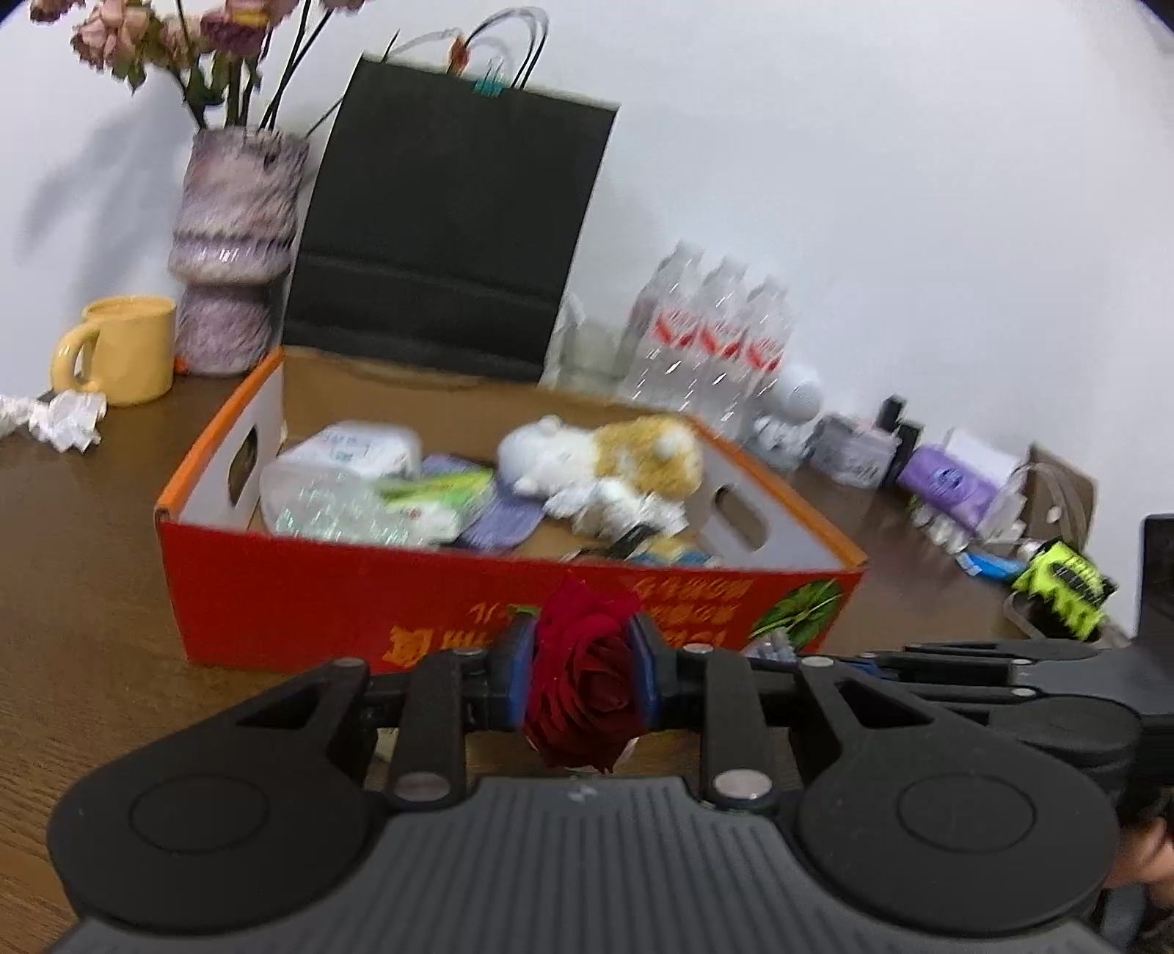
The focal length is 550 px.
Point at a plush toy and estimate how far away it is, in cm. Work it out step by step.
Pixel: (610, 459)
Edge pixels: (498, 458), (701, 458)
Apparent size = 701 - 498 = 203 px
True size ≈ 13.2 cm
Depth = focal length * true size / apparent size = 550 * 13.2 / 203 = 35.8 cm
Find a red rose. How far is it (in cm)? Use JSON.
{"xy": [584, 683], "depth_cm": 13.3}
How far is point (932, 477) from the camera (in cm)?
60.8
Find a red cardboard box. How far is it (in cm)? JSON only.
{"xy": [441, 595], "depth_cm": 18.8}
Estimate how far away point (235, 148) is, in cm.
33.6
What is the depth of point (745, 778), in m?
0.060
